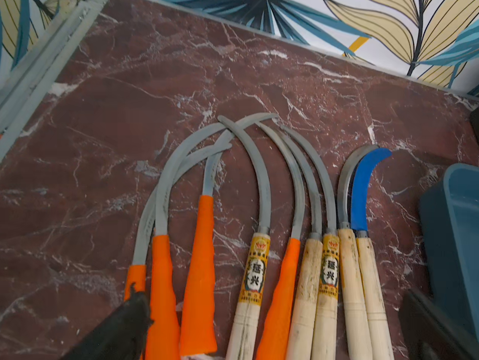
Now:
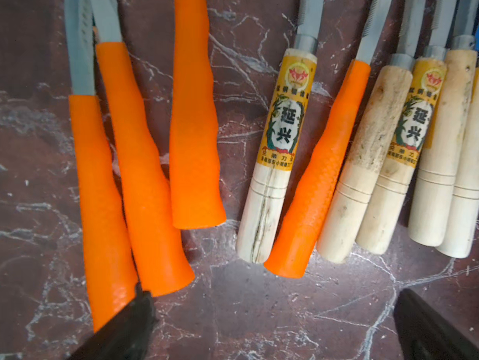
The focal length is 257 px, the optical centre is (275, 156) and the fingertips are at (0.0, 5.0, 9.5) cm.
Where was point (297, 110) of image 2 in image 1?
[261, 265]
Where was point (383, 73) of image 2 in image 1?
[307, 243]
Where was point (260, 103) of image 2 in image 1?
[239, 266]
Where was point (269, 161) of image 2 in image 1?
[246, 299]
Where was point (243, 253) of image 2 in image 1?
out of view
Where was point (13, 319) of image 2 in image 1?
out of view
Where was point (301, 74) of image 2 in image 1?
[262, 245]
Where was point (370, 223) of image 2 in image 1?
[317, 345]
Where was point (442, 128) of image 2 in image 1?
[346, 272]
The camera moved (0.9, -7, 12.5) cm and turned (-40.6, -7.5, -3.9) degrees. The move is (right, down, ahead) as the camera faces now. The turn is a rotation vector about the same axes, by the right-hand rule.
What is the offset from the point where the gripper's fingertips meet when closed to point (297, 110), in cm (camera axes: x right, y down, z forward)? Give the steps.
In image 1: (261, 265)
Lens distortion: small, but non-square pixels can throw off triangulation
Depth: about 15.4 cm
Right of the camera: about 1.3 cm
Down from the camera: about -2.6 cm
From the fingertips = (right, down, depth) - fingertips = (1.3, -2.6, 15.4) - (0.0, 5.0, 9.5) = (1.3, -7.6, 5.9) cm
If I closed now, would that point be between the fingertips? no
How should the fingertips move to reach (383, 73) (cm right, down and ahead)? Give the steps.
In image 1: (307, 243)
Lens distortion: small
Corrected for the turn = (307, 243) rotated by (40.6, 7.5, 3.9) degrees = (345, 56)
Parallax in x = 345 - 383 = -38 px
Pixels from centre = 345 - 275 = 70 px
Depth = (focal length * move right - pixels from centre * move ahead) / parallax = (257 * 0.9 - 70 * 12.5) / (-38) = (231.3 - 875) / (-38) = -643.7 / (-38) = 16.9 cm
Right of the camera: about 7.1 cm
Down from the camera: about -5.1 cm
From the fingertips = (right, down, depth) - fingertips = (7.1, -5.1, 16.9) - (0.0, 5.0, 9.5) = (7.1, -10.1, 7.4) cm
If I closed now, would that point be between the fingertips? no
